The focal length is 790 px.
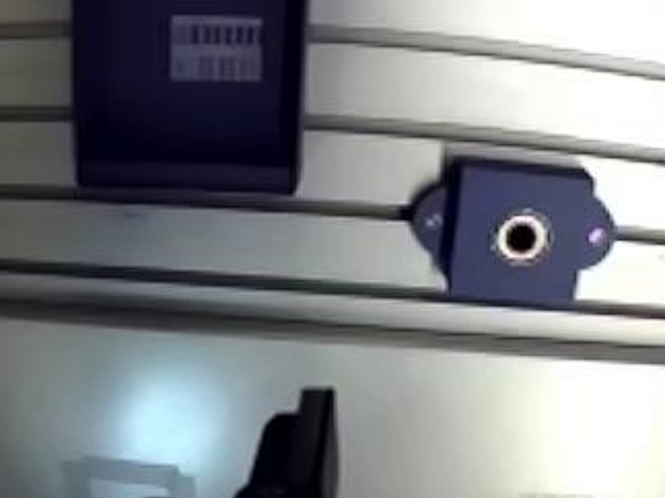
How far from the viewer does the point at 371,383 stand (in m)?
0.489

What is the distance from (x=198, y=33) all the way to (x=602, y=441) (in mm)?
362

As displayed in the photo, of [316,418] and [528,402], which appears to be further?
[528,402]

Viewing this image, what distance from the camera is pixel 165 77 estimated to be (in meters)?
0.427

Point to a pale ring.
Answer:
(517, 237)

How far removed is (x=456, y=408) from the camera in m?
0.493

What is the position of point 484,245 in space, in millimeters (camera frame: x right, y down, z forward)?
(84, -2, 433)

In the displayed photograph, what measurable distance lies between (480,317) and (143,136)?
0.229m

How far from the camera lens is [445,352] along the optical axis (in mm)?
478

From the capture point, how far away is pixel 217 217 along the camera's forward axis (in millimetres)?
464

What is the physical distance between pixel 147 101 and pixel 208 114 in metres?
0.036

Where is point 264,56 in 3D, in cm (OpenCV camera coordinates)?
(-3.7, -10.5, 42.0)

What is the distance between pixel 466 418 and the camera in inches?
19.51

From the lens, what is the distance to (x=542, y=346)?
18.87 inches

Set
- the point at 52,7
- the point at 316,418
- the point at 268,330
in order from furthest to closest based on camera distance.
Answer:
1. the point at 268,330
2. the point at 52,7
3. the point at 316,418

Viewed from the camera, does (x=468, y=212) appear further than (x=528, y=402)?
No

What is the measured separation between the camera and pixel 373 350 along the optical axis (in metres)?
0.480

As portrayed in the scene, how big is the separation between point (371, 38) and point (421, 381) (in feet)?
0.693
